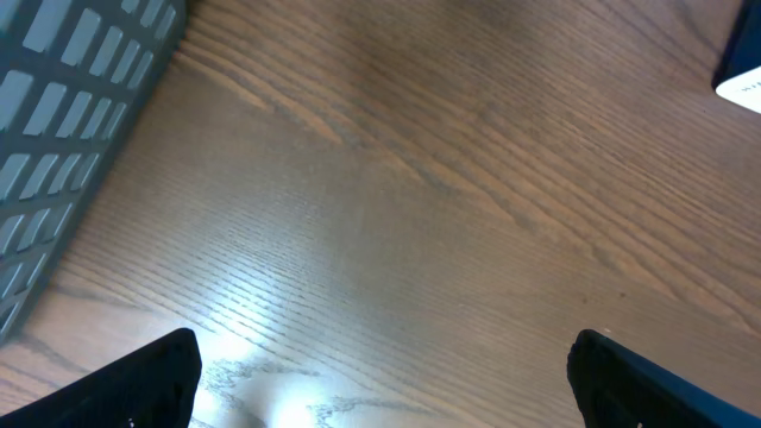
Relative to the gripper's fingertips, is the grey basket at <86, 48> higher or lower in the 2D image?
higher

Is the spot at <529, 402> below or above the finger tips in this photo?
below

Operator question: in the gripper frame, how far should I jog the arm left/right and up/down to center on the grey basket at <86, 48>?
14.0 centimeters to the left / 6.3 centimeters up

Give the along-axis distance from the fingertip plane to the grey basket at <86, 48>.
12.6 centimeters

